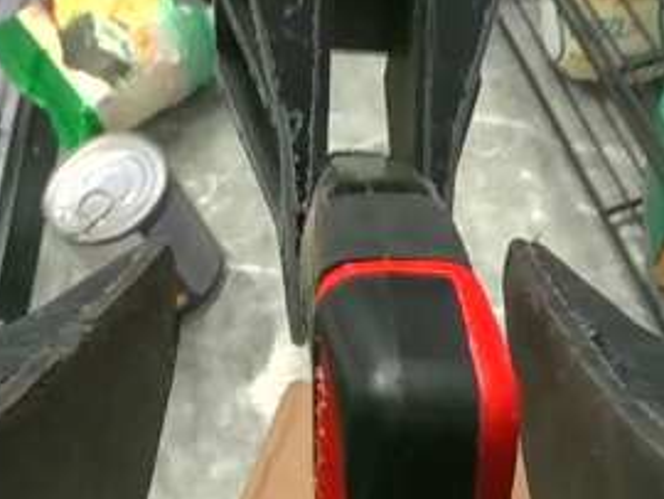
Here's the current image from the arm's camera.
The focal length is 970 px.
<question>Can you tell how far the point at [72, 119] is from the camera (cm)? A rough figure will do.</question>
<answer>About 64 cm.</answer>
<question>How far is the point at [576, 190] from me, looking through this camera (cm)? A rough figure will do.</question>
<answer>About 60 cm.</answer>
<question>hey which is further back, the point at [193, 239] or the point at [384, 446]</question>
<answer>The point at [193, 239].</answer>
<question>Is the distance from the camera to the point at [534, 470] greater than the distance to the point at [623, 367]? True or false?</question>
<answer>True.</answer>
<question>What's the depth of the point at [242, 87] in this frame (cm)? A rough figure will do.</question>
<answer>About 22 cm.</answer>
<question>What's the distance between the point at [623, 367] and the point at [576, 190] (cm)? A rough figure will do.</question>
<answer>About 53 cm.</answer>
